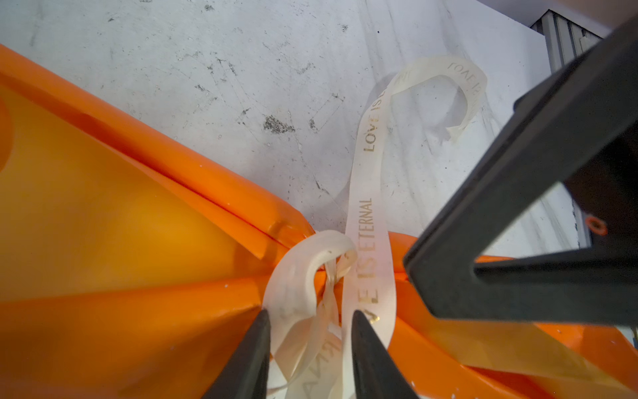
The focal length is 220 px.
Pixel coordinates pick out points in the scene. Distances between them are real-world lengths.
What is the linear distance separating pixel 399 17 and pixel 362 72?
119mm

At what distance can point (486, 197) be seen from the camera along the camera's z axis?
5.6cm

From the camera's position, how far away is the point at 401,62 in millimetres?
263

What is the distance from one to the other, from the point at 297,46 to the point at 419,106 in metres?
0.143

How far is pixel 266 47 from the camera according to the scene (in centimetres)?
22.5

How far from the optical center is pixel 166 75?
0.191m

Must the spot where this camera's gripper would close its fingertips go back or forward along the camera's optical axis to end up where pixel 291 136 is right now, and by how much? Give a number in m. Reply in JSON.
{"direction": "forward", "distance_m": 0.104}

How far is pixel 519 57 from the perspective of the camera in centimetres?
32.2

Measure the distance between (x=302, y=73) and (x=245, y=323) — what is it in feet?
0.690

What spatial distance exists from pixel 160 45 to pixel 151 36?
0.012 m

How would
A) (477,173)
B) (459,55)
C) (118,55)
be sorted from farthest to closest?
(459,55) > (118,55) > (477,173)

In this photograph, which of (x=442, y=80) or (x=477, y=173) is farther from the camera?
(x=442, y=80)

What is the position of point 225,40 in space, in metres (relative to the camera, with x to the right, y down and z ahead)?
(-0.085, -0.141, 0.217)

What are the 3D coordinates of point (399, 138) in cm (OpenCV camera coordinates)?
(8.7, -5.5, 22.5)

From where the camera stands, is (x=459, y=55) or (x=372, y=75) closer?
(x=372, y=75)

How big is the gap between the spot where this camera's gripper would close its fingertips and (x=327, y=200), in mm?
104

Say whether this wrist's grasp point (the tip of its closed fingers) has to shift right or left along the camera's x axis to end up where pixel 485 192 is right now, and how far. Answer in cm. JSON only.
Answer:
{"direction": "right", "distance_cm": 4.4}

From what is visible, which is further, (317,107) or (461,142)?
(461,142)

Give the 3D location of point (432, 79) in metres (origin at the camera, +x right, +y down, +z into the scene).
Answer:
(0.140, -0.128, 0.264)

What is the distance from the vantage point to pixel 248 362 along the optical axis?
0.221ft

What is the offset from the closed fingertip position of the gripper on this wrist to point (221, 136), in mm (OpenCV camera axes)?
(-74, -97, 90)

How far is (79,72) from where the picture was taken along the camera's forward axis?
17.5 centimetres

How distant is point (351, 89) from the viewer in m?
0.232

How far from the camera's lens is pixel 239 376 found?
0.206 ft

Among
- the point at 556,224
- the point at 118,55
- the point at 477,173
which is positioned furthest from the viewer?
the point at 556,224

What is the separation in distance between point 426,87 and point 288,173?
0.194 meters

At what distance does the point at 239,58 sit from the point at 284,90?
0.051 m
